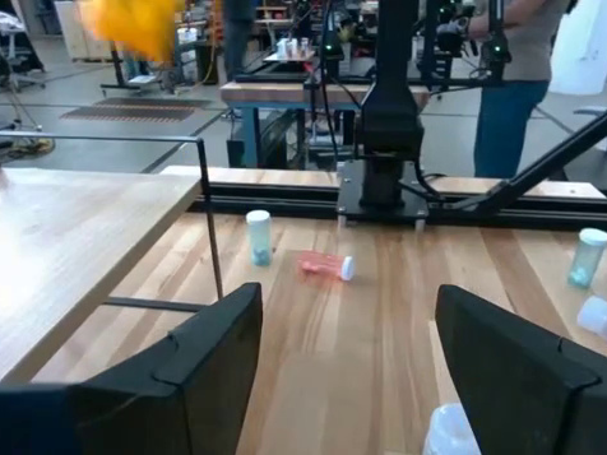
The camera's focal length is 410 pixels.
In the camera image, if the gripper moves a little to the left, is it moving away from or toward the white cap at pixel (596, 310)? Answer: away from
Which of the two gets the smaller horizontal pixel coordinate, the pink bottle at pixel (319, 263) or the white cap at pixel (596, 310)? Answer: the pink bottle
